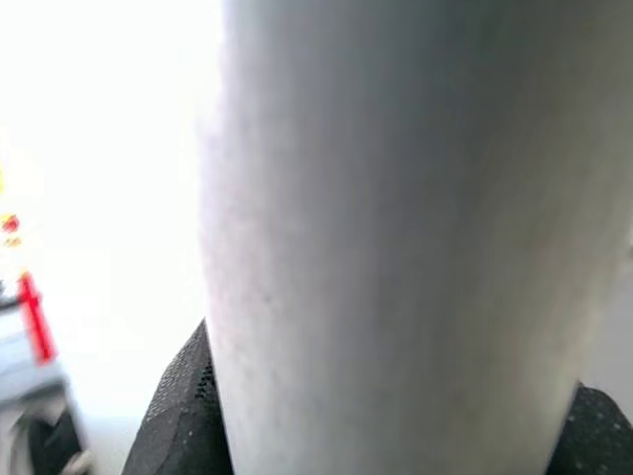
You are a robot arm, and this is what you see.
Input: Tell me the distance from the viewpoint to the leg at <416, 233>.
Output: Approx. 0.052 m
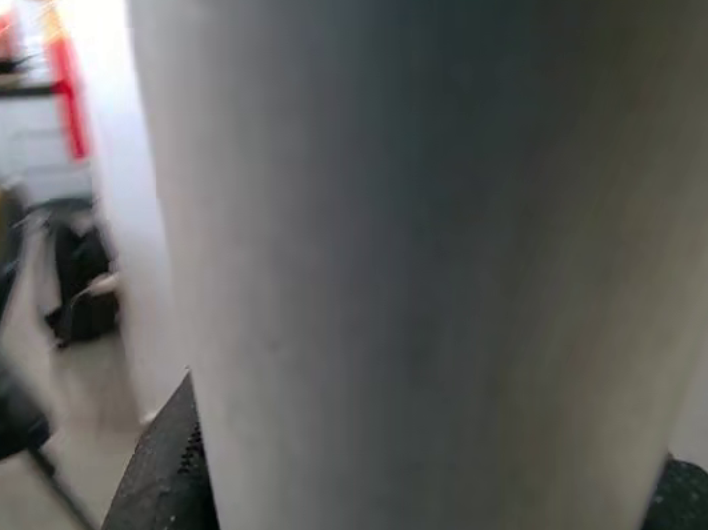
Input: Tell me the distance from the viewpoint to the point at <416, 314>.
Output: Approx. 0.053 m
